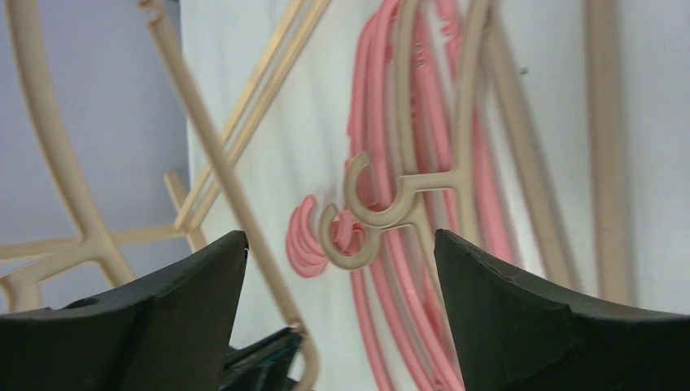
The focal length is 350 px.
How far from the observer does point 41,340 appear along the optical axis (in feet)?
0.163

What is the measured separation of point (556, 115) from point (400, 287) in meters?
0.200

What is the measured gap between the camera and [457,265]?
0.120 meters

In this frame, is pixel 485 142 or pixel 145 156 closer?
pixel 485 142

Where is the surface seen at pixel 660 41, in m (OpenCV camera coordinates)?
(0.204, -0.100, 0.225)

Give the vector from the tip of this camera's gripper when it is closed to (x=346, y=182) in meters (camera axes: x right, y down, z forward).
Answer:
(0.005, -0.031, 0.214)

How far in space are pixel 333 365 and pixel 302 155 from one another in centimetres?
27.2

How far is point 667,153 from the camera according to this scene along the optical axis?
0.227m

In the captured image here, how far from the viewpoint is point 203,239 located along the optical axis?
655mm

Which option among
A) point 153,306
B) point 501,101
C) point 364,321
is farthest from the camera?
point 364,321

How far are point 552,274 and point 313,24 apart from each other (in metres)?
0.364

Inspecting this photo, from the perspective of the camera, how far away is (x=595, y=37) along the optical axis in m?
0.243

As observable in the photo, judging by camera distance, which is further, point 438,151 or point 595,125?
point 438,151

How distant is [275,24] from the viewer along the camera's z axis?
47.8 cm

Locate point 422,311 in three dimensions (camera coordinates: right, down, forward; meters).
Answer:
(0.076, 0.109, 0.335)

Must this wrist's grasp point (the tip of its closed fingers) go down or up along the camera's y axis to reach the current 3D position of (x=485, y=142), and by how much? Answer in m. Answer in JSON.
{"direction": "up", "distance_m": 0.062}

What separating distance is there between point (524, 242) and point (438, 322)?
0.111 metres

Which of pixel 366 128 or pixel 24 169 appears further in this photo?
pixel 24 169

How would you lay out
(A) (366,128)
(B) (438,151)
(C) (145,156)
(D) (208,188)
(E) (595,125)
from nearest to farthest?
1. (E) (595,125)
2. (B) (438,151)
3. (A) (366,128)
4. (D) (208,188)
5. (C) (145,156)

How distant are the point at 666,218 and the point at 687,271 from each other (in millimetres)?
35

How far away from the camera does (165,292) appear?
83 millimetres

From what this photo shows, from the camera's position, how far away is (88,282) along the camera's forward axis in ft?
2.049

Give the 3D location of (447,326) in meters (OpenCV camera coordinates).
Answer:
(0.098, 0.122, 0.331)

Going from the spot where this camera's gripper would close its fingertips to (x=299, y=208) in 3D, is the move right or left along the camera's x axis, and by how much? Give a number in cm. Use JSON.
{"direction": "left", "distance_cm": 5.3}

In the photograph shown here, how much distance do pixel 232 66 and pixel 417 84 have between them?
0.347 meters

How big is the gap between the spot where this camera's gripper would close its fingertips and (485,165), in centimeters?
19.5

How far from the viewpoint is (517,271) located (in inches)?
3.85
